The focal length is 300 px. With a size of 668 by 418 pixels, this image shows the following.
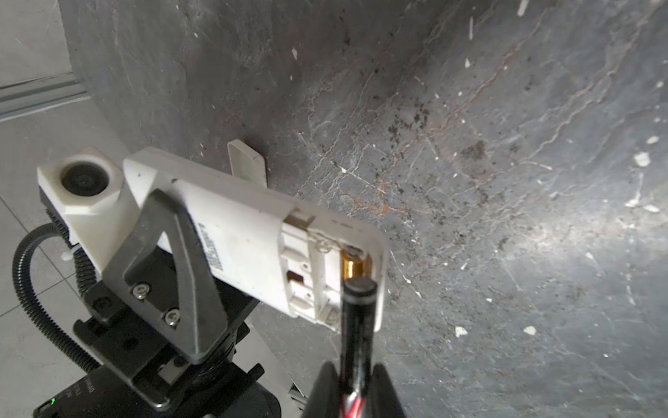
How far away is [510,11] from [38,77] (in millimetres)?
748

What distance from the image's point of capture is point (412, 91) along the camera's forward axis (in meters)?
0.16

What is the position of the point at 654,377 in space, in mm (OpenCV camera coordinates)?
(163, 80, 143)

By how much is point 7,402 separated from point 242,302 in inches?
22.39

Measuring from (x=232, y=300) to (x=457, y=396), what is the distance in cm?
22.0

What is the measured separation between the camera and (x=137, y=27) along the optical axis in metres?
0.32

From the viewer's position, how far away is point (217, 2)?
8.69 inches

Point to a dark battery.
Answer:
(357, 330)

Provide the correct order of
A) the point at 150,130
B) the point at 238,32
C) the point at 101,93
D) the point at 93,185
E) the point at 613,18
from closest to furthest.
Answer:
1. the point at 613,18
2. the point at 93,185
3. the point at 238,32
4. the point at 150,130
5. the point at 101,93

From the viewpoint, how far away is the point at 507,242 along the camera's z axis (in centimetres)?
16.1

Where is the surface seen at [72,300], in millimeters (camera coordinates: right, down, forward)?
(-438, 144, 549)

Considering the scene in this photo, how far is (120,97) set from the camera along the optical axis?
457 millimetres

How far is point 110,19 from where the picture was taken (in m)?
0.35

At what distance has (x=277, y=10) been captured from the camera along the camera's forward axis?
188 mm

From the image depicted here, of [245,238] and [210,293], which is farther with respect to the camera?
[210,293]

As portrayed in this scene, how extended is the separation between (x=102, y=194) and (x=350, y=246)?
0.560 ft

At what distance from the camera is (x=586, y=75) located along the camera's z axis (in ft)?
0.35

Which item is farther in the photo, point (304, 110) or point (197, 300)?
point (304, 110)
